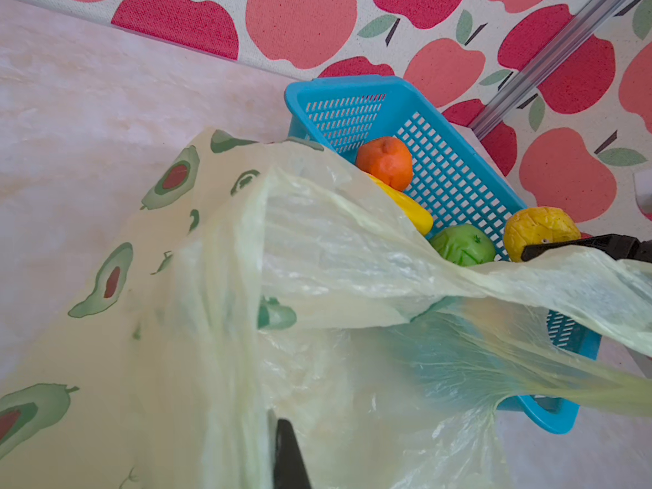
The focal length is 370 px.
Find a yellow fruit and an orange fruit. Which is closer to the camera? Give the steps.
Yellow fruit: pixel (539, 225), depth ~ 35.4 cm
Orange fruit: pixel (384, 158), depth ~ 41.9 cm
Compare the depths: 35.4 < 41.9
Answer: yellow fruit
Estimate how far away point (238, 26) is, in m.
0.56
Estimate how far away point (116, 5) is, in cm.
48.8
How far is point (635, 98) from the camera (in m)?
0.64
